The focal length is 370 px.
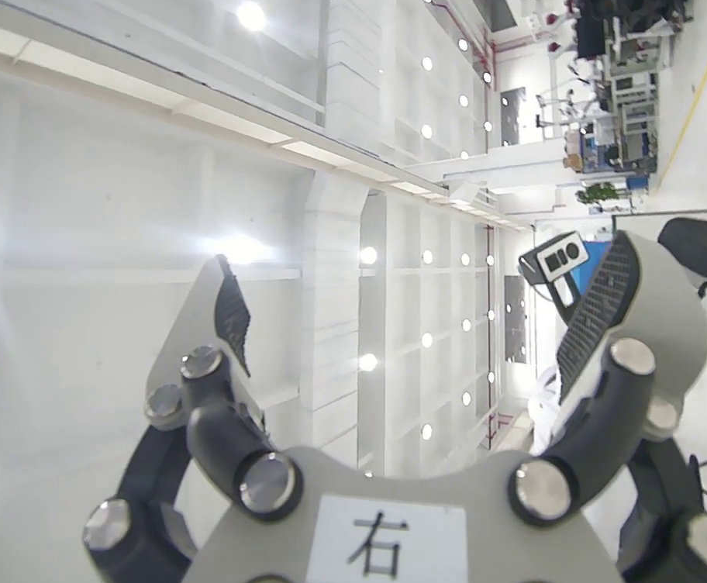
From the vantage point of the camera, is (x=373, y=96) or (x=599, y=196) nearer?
(x=373, y=96)

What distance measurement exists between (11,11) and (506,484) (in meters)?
2.72

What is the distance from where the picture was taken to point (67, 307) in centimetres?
272.1

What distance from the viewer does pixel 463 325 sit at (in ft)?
22.44

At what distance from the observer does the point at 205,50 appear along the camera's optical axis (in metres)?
3.00

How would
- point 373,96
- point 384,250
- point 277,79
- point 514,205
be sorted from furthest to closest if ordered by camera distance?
point 514,205 → point 384,250 → point 373,96 → point 277,79

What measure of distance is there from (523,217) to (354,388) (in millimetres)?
4896

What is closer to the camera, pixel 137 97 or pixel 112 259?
pixel 137 97

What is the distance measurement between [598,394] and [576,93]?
705.1 cm

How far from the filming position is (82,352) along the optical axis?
2.83 meters

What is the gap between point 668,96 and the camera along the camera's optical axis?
3.74 metres

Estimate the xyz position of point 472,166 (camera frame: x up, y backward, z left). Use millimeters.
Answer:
(1852, -5136, -1798)

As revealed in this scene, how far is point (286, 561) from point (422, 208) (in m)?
5.76

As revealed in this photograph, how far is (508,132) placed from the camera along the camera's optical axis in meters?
6.87

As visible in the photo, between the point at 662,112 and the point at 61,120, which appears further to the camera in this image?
the point at 662,112

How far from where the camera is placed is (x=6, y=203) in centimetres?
235.7

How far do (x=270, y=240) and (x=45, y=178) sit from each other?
6.002ft

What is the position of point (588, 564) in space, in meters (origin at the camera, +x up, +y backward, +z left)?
(-0.043, -0.058, -0.037)

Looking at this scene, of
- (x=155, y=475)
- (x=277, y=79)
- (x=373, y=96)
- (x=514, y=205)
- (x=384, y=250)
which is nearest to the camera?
(x=155, y=475)

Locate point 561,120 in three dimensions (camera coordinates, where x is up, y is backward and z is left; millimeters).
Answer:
(2856, -5526, -3538)

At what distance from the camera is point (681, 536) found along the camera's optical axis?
0.07 meters

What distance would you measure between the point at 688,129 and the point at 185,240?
4.97 metres

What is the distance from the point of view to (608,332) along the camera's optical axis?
0.09 metres
